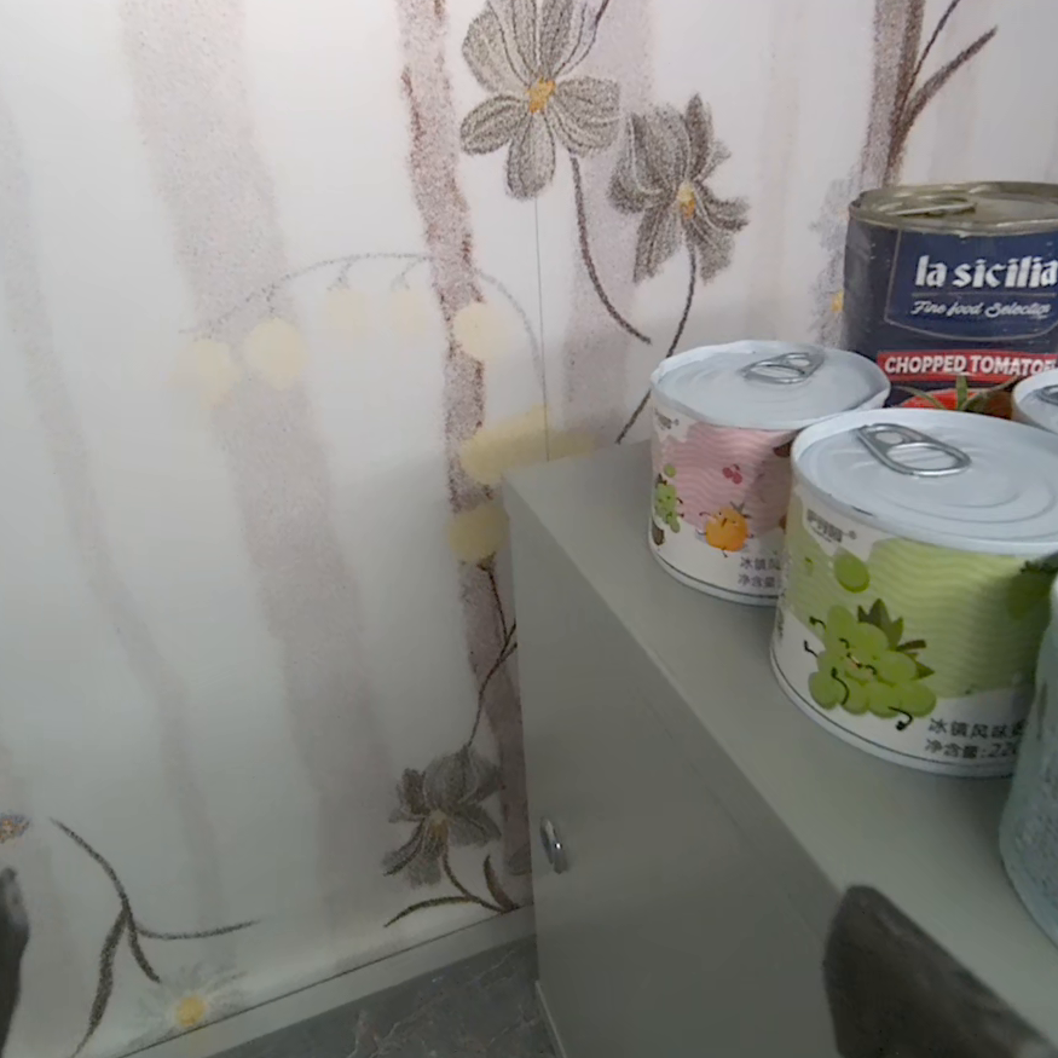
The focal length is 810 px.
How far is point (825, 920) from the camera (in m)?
0.18
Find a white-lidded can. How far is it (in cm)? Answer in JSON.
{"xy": [943, 510], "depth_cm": 19.4}
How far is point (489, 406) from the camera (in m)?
0.48
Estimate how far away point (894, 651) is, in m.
0.20
